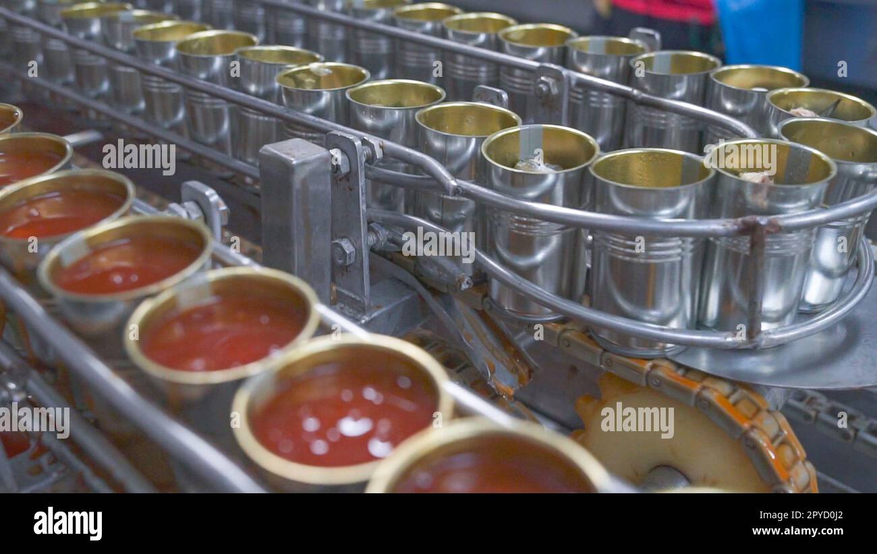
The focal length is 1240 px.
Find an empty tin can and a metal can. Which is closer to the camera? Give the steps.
Empty tin can: at (647, 258), depth ~ 44.7 cm
Metal can: at (335, 368), depth ~ 34.4 cm
Compare the depths: 34.4 < 44.7
Answer: metal can
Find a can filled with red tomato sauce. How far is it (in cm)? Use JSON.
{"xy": [488, 461], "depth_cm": 31.9}
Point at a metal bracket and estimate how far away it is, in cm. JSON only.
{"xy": [350, 221], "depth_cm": 49.3}
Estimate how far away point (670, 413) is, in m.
0.491
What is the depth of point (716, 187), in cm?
46.2
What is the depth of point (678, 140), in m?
0.562
